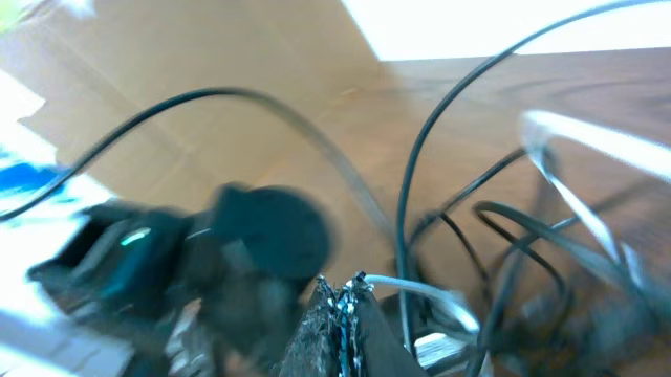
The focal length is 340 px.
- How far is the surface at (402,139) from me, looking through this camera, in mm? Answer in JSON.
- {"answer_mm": 643}
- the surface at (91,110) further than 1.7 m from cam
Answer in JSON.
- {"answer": false}
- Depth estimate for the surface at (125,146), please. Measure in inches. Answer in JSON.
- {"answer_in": 31.5}
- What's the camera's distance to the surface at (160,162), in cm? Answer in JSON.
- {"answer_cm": 84.2}
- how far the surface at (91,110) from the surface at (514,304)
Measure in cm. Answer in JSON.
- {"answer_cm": 88.4}
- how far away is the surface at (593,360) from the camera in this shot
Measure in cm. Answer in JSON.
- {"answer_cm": 26.2}
